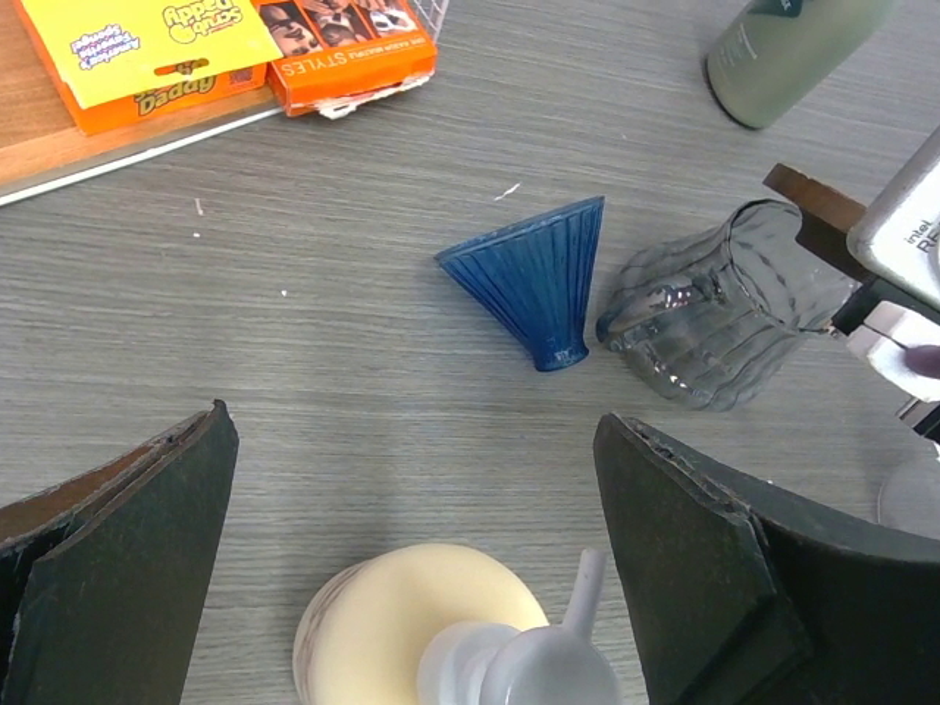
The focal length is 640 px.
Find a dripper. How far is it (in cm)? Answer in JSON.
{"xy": [529, 279], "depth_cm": 33.1}
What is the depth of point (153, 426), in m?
0.30
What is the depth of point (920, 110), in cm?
56.9
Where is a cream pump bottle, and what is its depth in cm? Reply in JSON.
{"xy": [426, 632], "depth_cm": 18.3}
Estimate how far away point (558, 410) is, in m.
0.36
